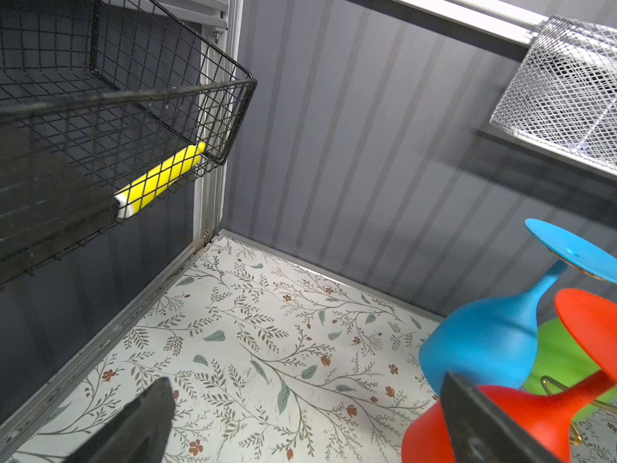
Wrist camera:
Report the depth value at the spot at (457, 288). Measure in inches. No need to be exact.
I'd estimate 23 inches.

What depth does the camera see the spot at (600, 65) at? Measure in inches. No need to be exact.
About 11 inches.

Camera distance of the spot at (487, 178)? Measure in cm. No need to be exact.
About 46 centimeters from the camera.

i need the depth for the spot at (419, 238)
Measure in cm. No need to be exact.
Depth: 54 centimeters.

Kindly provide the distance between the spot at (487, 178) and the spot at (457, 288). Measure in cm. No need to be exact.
Approximately 22 centimeters.

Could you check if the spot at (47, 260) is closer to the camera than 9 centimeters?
No

